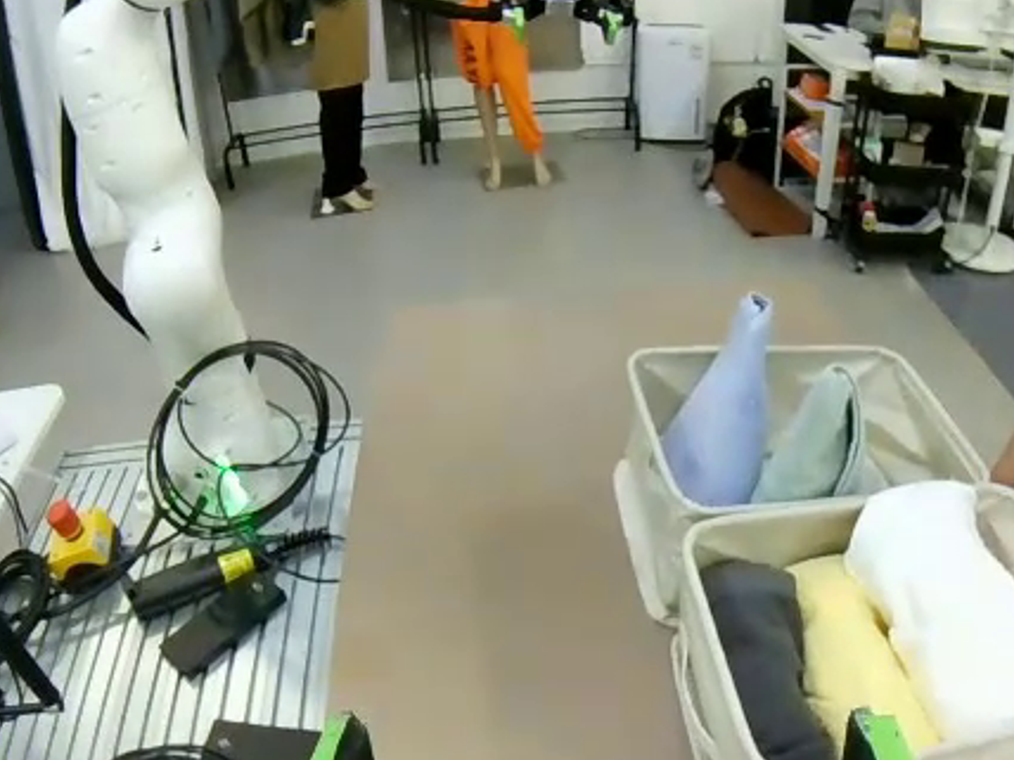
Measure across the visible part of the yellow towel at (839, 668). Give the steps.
Real size ≈ 6.9 cm
Edge pixels: (804, 687), (890, 643)
Apparent size = √((890 - 804)² + (687 - 643)²) = 97 px
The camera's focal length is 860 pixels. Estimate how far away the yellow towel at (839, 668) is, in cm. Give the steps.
Distance from the camera = focal length × real size / apparent size = 860 × 6.9 / 97 = 61.2 cm
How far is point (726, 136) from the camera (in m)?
3.669
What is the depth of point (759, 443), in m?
0.741
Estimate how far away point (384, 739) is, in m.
0.624
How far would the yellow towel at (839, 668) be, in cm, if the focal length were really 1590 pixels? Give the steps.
Distance from the camera = focal length × real size / apparent size = 1590 × 6.9 / 97 = 113.1 cm
